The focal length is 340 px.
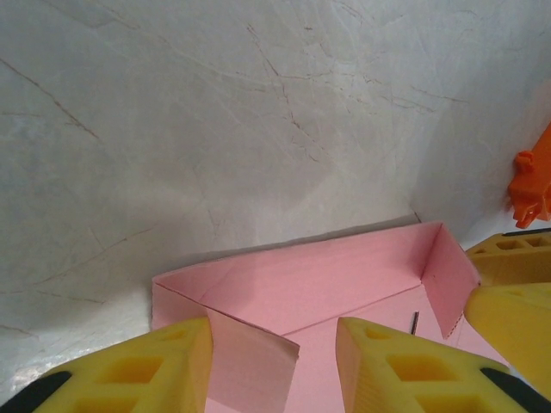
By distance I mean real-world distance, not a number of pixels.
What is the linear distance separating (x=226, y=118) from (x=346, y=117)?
0.160 ft

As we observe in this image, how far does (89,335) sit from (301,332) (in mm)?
83

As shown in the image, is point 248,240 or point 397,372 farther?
point 248,240

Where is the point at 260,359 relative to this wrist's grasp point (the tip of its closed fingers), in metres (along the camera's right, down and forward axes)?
(-0.004, 0.006, -0.002)

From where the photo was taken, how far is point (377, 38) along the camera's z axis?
0.12 metres

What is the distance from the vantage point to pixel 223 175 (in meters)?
0.10

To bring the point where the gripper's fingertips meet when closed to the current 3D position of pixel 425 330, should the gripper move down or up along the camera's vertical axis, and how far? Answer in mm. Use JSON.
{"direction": "down", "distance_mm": 41}

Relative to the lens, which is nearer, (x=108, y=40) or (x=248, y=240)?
(x=108, y=40)

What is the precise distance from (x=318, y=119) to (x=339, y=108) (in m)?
0.01

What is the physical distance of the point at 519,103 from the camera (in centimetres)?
19.3

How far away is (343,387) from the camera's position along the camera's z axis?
0.282 feet

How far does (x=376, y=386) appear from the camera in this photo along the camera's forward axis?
6.0cm

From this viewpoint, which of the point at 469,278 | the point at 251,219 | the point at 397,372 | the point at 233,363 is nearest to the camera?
the point at 397,372

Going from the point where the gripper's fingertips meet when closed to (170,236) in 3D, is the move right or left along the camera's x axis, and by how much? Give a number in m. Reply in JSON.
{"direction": "left", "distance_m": 0.031}

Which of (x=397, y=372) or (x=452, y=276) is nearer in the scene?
(x=397, y=372)

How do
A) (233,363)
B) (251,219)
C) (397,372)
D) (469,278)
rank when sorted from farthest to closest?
(469,278) → (251,219) → (233,363) → (397,372)

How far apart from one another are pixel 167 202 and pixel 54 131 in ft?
0.11

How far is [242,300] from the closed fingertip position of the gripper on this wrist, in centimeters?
3.0

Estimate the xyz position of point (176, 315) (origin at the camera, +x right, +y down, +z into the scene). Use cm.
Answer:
(-2.8, 3.1, 9.8)

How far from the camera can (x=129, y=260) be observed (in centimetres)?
9.6

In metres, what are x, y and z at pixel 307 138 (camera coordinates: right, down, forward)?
(0.013, -0.024, 0.118)

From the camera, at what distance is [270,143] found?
0.11 meters

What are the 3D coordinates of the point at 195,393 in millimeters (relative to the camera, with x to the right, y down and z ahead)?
(-17, 41, 75)

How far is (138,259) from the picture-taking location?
9.8cm

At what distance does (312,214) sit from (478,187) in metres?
0.12

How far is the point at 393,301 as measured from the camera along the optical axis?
17.8 centimetres

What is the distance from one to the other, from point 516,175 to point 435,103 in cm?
10.8
